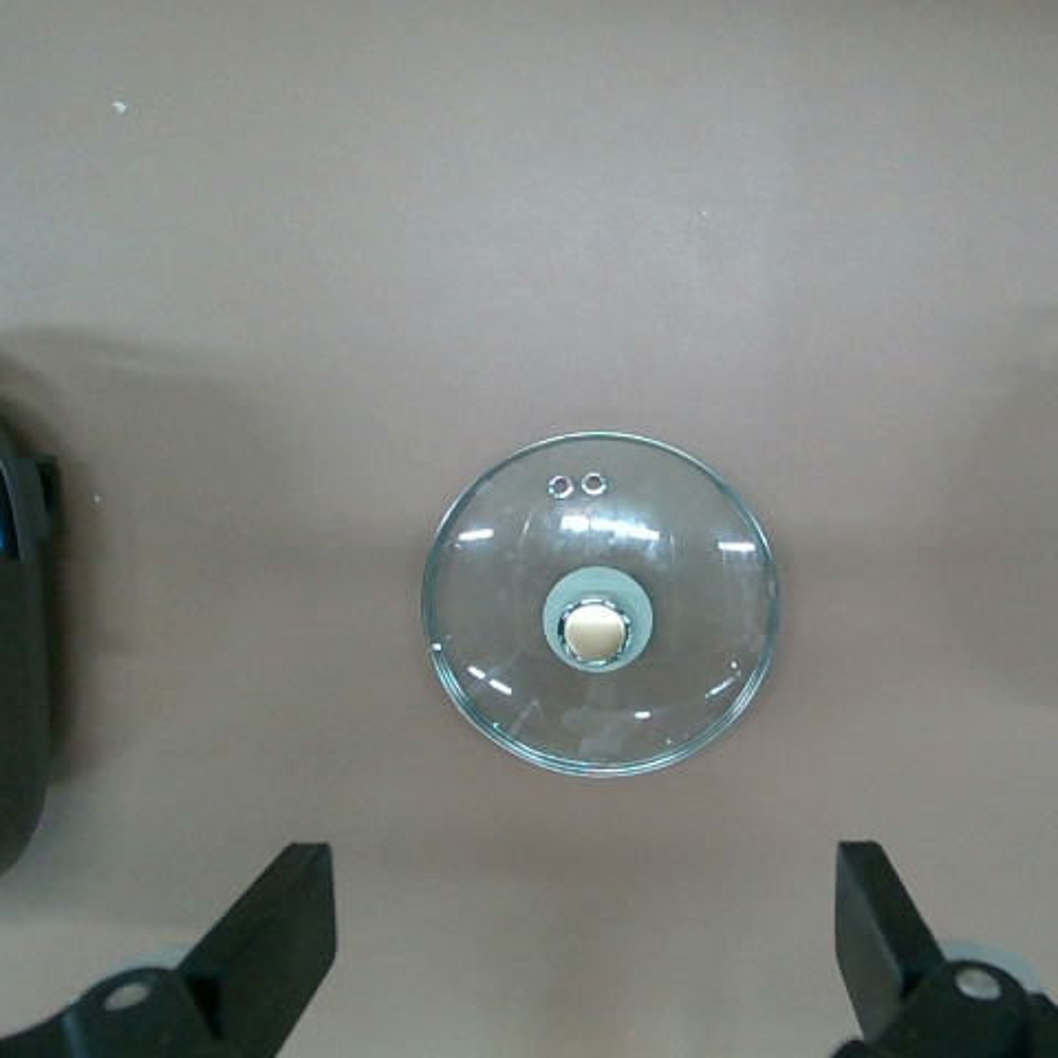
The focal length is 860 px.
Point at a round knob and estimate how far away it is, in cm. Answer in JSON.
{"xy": [594, 629], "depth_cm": 53.8}
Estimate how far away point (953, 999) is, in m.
0.102
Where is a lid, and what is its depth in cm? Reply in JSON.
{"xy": [602, 578], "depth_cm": 56.2}
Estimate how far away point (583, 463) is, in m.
0.565
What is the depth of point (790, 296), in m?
0.544
